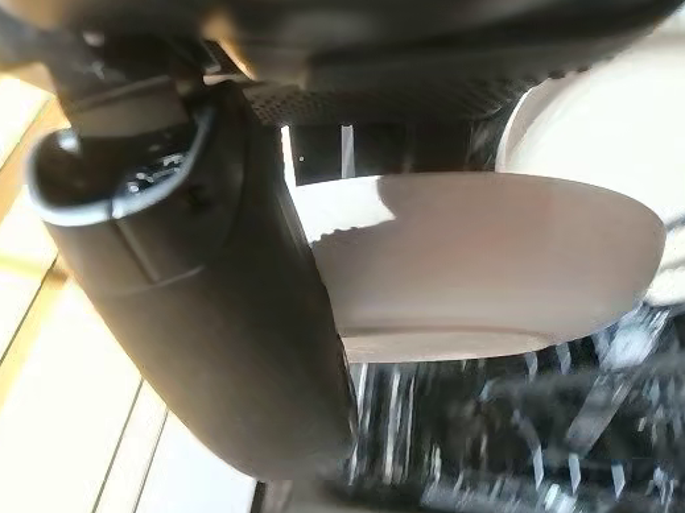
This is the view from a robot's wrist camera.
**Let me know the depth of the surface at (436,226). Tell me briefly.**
It's 89 millimeters away.

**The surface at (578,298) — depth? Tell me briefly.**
It's 101 millimeters away.

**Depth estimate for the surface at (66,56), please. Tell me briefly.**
Estimated at 46 millimeters.

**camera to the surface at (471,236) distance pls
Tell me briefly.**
It's 91 millimeters away.

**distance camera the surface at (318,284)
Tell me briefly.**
74 millimeters.

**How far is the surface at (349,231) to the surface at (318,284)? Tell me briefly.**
Looks like 19 millimeters.

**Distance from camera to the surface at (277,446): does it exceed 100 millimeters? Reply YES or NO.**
NO.

